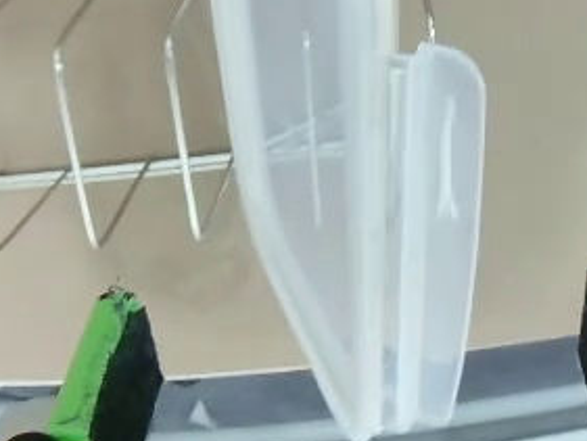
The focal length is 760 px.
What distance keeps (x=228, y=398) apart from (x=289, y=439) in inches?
6.33

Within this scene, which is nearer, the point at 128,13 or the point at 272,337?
the point at 128,13

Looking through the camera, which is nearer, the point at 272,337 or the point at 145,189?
the point at 145,189

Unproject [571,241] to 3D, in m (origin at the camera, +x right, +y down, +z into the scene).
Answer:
(0.130, 0.012, 0.343)

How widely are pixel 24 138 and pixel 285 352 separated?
16.0 cm

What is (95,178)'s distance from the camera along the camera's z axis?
1.085ft

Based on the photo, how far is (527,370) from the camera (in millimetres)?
1517

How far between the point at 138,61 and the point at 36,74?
0.047 m

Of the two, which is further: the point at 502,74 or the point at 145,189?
the point at 145,189

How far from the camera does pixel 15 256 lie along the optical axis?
35.4 centimetres

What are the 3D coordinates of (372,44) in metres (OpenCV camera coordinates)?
(0.014, -0.032, 0.136)

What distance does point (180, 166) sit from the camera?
32.8 centimetres

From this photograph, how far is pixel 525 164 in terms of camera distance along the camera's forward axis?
325mm

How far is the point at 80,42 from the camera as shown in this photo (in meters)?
0.304

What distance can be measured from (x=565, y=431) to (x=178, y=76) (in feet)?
4.816

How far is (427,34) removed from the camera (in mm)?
298

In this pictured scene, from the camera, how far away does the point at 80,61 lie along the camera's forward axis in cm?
30.8
